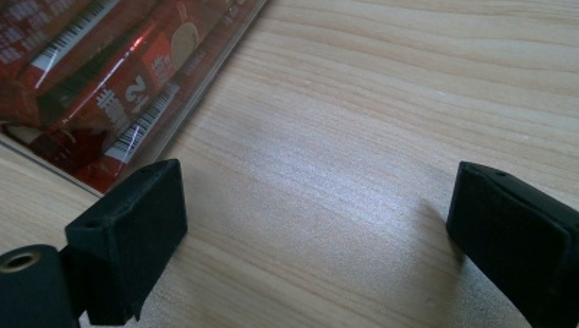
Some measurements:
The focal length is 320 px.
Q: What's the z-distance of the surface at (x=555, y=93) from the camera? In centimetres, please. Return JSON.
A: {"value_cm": 12.2}
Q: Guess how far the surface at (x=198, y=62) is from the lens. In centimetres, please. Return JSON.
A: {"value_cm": 11.0}
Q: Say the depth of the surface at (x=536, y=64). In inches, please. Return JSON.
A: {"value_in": 5.1}
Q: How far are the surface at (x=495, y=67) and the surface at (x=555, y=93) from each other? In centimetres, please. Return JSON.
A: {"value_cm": 2.4}
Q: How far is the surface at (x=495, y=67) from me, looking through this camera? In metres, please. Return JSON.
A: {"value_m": 0.128}
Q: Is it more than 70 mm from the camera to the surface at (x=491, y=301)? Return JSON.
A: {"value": true}
